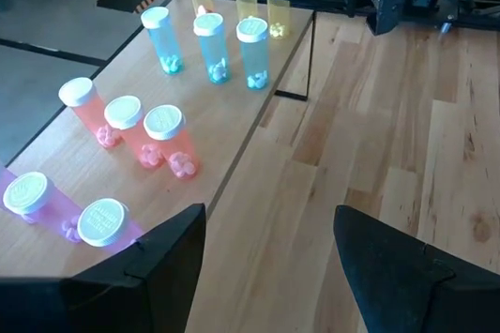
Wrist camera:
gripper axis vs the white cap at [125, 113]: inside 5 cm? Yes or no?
No.
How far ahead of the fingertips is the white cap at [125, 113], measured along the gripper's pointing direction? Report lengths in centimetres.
11.4 cm.
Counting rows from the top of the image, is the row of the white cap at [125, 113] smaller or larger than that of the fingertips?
Smaller.
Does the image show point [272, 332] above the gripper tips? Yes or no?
No.
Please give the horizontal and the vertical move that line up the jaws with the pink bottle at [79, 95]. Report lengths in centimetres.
14.0 cm left, then 2.8 cm up.
